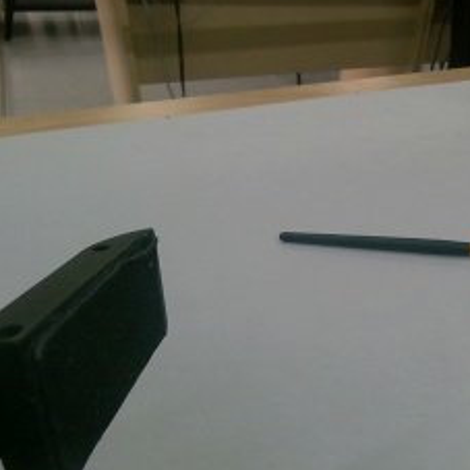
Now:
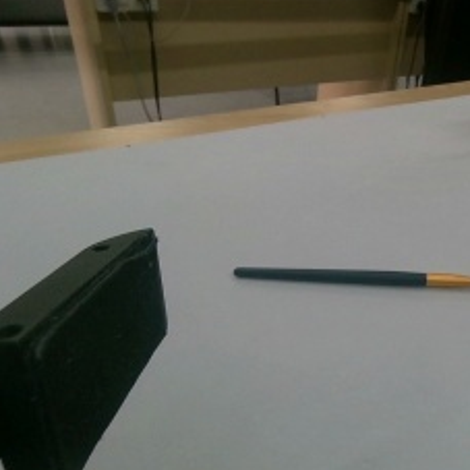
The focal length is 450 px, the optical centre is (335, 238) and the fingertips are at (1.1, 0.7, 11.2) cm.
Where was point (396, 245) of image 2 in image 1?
[437, 216]
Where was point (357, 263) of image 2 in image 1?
[399, 232]
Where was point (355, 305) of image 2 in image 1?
[399, 271]
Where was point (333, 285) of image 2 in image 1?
[376, 252]
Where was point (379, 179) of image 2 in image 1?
[416, 153]
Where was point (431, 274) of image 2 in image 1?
out of view
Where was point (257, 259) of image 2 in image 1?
[297, 225]
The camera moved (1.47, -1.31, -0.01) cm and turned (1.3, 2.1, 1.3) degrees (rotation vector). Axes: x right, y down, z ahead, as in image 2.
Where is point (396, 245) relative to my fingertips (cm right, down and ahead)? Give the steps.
Same point in image 1: (437, 216)
Lens distortion: small
With the camera's turn undone = (437, 216) rotated by (-1.3, -2.1, -1.3) degrees = (419, 224)
Shift in x = 419 − 396 = 23 px
Pixels from centre = 419 − 335 = 84 px
Depth = (focal length × move right − pixels from centre × move ahead) ÷ shift = (450 × 1.47 − 84 × (-0.01)) ÷ 23 = (661.5 − (-0.84)) ÷ 23 = 662.34 ÷ 23 = 28.8 cm
Right of the camera = (x − centre x) × depth ÷ focal length = (396 − 335) × 28.8 ÷ 450 = 3.9 cm
Down from the camera = (y − centre y) × depth ÷ focal length = (245 − 238) × 28.8 ÷ 450 = 0.4 cm
Offset = (right, down, depth) − fingertips = (3.9, 0.4, 28.8) − (1.1, 0.7, 11.2) = (2.8, -0.3, 17.6) cm
Between the fingers? no
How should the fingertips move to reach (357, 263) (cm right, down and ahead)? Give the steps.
Same point in image 1: (399, 232)
Lens distortion: small
With the camera's turn undone = (399, 232) rotated by (-1.3, -2.1, -1.3) degrees = (382, 241)
Shift in x = 382 − 357 = 25 px
Pixels from centre = 382 − 335 = 47 px
Depth = (focal length × move right − pixels from centre × move ahead) ÷ shift = (450 × 1.47 − 47 × (-0.01)) ÷ 25 = (661.5 − (-0.47)) ÷ 25 = 661.97 ÷ 25 = 26.5 cm
Right of the camera = (x − centre x) × depth ÷ focal length = (357 − 335) × 26.5 ÷ 450 = 1.3 cm
Down from the camera = (y − centre y) × depth ÷ focal length = (263 − 238) × 26.5 ÷ 450 = 1.5 cm
Offset = (right, down, depth) − fingertips = (1.3, 1.5, 26.5) − (1.1, 0.7, 11.2) = (0.2, 0.8, 15.3) cm
Between the fingers? no
